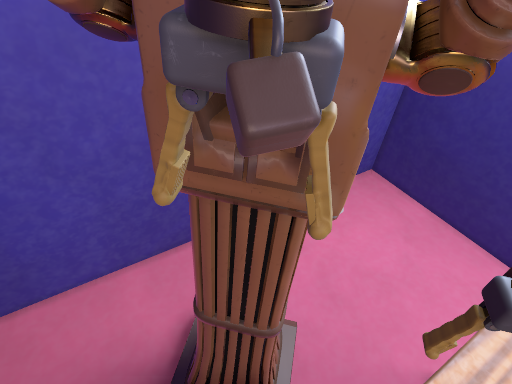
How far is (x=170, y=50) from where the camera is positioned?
0.503 feet

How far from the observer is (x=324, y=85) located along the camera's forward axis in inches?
5.86

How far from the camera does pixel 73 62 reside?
1075 millimetres

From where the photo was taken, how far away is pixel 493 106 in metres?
1.843

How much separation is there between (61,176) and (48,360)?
81.4cm

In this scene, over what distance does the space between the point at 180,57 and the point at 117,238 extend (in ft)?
5.418

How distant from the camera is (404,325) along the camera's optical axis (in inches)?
65.92

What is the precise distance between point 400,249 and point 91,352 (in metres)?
1.810

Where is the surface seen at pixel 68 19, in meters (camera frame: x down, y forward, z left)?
(-0.534, 1.000, 0.581)

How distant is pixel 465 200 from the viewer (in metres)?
2.139

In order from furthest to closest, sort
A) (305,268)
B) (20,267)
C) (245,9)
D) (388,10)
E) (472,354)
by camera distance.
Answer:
(305,268), (20,267), (472,354), (388,10), (245,9)

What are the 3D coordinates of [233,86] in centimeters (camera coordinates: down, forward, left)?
(-3.0, 9.1, 0.6)

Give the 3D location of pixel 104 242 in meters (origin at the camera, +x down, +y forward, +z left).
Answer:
(0.251, 1.605, 0.753)

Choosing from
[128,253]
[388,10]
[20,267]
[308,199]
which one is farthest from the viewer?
[128,253]

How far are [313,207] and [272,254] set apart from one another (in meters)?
0.448

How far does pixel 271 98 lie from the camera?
0.091m

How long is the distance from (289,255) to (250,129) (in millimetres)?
584

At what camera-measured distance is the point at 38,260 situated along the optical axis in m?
1.456

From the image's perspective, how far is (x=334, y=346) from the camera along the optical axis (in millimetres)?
1560

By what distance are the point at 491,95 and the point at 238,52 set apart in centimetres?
221.2

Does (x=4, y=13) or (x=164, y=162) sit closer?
(x=164, y=162)
